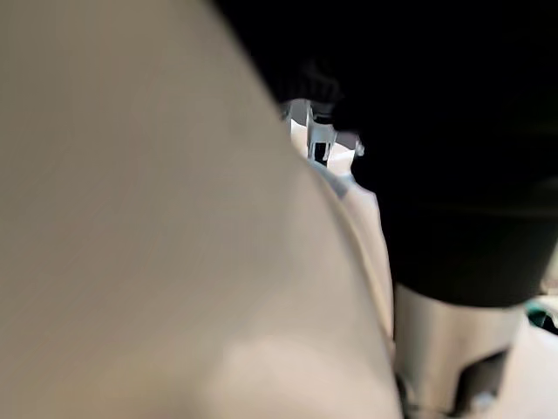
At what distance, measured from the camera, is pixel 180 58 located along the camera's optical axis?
0.119m

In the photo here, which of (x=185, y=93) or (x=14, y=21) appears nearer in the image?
(x=14, y=21)

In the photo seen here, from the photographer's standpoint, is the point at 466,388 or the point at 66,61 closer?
the point at 66,61

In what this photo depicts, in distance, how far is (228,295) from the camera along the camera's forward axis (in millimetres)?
132

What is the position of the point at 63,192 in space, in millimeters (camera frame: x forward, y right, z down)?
(98, -82, -9)

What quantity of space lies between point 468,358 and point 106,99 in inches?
9.01

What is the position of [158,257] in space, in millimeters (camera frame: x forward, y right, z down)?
(116, -56, 18)

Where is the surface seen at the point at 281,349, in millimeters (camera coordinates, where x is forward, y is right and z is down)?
(143, -3, 71)

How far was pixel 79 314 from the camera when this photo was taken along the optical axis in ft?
0.333

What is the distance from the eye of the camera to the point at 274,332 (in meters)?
0.143

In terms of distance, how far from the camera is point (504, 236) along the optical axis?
0.419 ft

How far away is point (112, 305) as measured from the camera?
0.106 m

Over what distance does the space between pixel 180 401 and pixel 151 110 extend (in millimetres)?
131

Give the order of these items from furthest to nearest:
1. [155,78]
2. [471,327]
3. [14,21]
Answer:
1. [471,327]
2. [155,78]
3. [14,21]

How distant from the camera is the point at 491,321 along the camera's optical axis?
0.491ft

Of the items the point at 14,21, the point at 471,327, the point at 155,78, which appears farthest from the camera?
the point at 471,327

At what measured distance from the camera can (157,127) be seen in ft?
0.379

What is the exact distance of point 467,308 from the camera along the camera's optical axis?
149 mm

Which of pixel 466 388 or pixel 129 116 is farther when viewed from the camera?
pixel 466 388

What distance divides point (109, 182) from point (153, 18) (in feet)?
0.231

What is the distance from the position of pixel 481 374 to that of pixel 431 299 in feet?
0.203

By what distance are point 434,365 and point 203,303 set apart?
147mm
